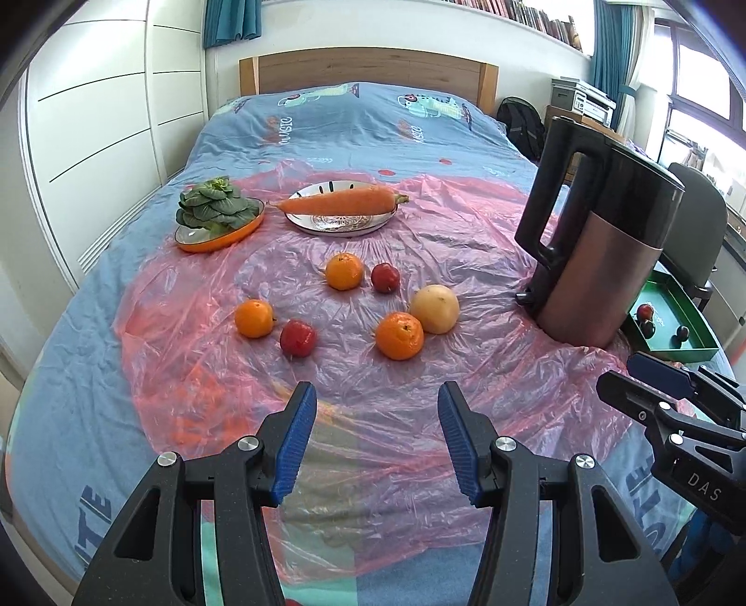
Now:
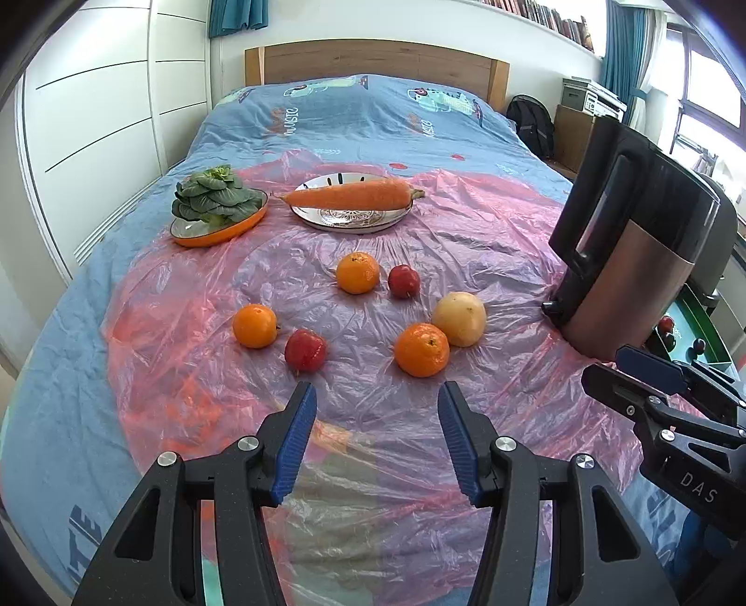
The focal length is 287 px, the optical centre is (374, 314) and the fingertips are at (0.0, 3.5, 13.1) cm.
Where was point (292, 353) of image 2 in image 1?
[286, 340]
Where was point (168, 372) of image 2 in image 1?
[177, 359]
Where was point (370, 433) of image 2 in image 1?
[353, 407]
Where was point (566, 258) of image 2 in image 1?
[532, 251]
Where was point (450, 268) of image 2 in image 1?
[428, 265]
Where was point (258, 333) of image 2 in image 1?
[257, 324]
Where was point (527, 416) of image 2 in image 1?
[496, 393]
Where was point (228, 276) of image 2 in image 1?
[230, 277]
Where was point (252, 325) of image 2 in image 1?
[252, 317]
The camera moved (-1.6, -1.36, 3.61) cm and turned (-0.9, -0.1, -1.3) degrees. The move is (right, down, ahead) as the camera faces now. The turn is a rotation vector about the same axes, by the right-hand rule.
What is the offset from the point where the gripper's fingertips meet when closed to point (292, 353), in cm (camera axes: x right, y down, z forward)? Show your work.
Match in image 1: (286, 340)
Lens distortion: small
Without the rotation = (286, 340) rotated by (0.9, 0.1, 1.3) degrees = (286, 333)
Disparity in y = 333 − 353 = -20 px
Pixels from centre = 333 − 314 = 19 px
Depth = (focal length × move down − pixels from centre × move ahead) ÷ disparity = (287 × (-1.36) − 19 × 3.61) ÷ (-20) = (-390.32 − 68.59) ÷ (-20) = -458.91 ÷ (-20) = 22.9 cm
Right of the camera ≈ -6.8 cm
Down from the camera ≈ 3.2 cm
From the fingertips = (right, down, depth) − fingertips = (-6.8, 3.2, 22.9) − (0.0, 3.5, 13.1) = (-6.8, -0.3, 9.8) cm
Would closing now pinch that exact spot? no
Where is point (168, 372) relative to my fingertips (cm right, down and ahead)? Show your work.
Match in image 1: (177, 359)
Lens distortion: too large to triangulate
Depth by eye ≈ 19.9 cm
Right of the camera ≈ -18.0 cm
Down from the camera ≈ 5.0 cm
From the fingertips = (right, down, depth) − fingertips = (-18.0, 5.0, 19.9) − (0.0, 3.5, 13.1) = (-18.0, 1.5, 6.8) cm
Would closing now pinch that exact spot? no
